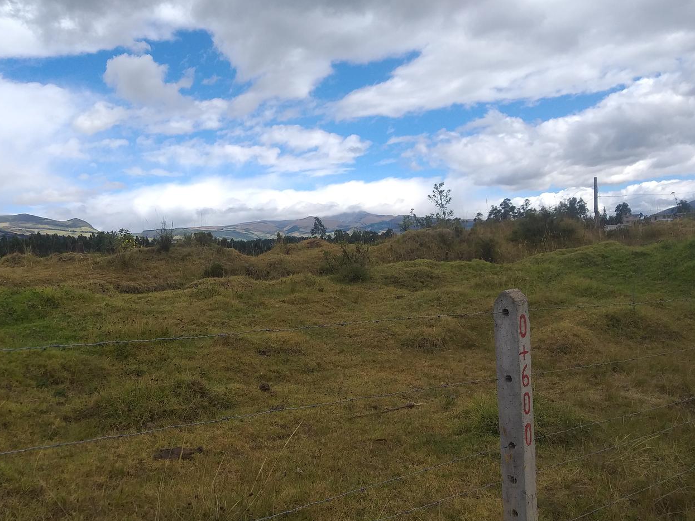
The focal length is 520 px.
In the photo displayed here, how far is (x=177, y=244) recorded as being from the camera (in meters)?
15.5

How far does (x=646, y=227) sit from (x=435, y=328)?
12.5 meters

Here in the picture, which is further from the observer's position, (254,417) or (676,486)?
(254,417)

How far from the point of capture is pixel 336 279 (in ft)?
40.0

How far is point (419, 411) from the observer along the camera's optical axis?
536cm

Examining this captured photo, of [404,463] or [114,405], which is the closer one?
[404,463]

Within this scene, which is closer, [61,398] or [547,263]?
[61,398]

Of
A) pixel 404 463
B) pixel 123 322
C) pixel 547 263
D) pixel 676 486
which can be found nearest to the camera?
pixel 676 486

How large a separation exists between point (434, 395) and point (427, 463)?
6.09ft

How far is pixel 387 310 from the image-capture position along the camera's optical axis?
9.90 meters

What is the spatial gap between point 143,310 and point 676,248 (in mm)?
11798

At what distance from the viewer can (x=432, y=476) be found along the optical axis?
378 centimetres

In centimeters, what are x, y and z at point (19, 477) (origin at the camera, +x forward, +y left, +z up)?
(348, 232, -154)

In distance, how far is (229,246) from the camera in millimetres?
18199

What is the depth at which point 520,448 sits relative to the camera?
89.2 inches

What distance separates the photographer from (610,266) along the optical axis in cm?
1235

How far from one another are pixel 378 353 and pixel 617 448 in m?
3.88

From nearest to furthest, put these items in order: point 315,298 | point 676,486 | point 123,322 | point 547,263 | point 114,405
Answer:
point 676,486
point 114,405
point 123,322
point 315,298
point 547,263

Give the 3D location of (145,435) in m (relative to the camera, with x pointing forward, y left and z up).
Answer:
(4.54, 1.84, -1.60)

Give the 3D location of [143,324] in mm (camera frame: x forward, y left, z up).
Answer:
(7266, 2938, -923)

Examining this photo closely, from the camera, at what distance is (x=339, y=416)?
16.9 ft

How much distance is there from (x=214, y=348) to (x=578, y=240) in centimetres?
1402

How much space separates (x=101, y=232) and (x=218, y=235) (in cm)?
413
